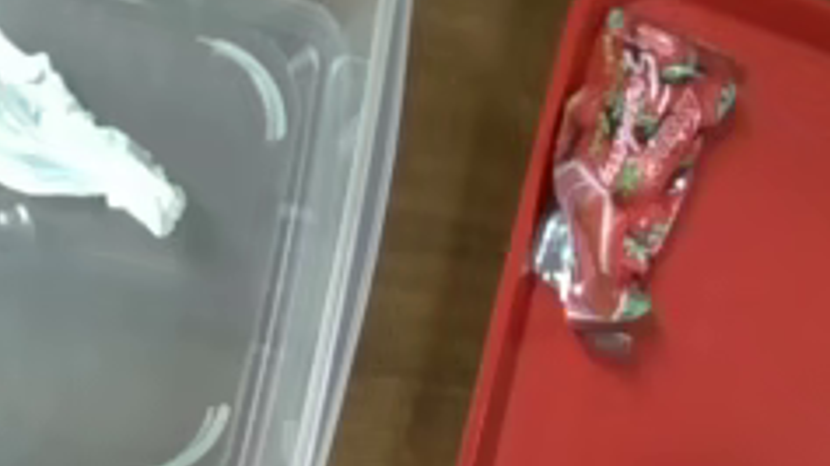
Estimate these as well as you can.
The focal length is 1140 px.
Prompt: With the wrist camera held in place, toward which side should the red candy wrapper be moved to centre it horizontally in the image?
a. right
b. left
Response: b.

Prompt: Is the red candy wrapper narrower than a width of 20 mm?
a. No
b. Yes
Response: a.

